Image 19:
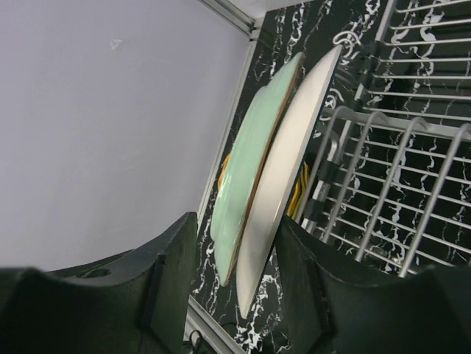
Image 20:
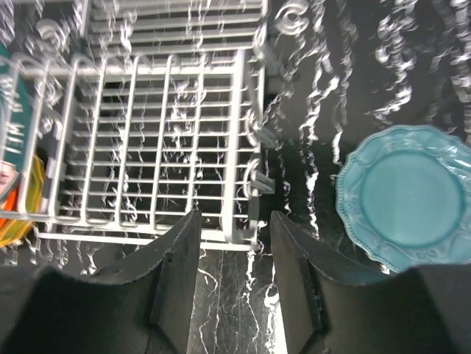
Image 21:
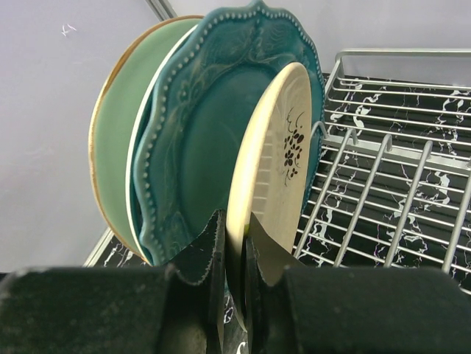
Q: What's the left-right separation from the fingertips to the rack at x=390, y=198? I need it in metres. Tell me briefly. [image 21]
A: Estimate: 0.229 metres to the right.
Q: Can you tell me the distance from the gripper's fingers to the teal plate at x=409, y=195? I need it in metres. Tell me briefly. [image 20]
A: Estimated at 0.355 metres.
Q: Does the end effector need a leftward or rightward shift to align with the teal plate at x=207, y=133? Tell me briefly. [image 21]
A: Easy: left.
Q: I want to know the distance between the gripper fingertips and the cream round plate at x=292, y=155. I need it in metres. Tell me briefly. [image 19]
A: Estimated at 0.046 metres.
